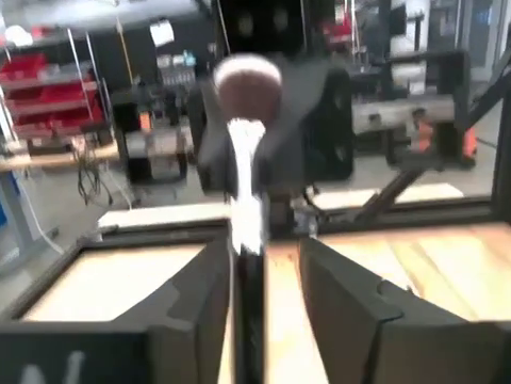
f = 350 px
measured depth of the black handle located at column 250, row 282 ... 4 in.
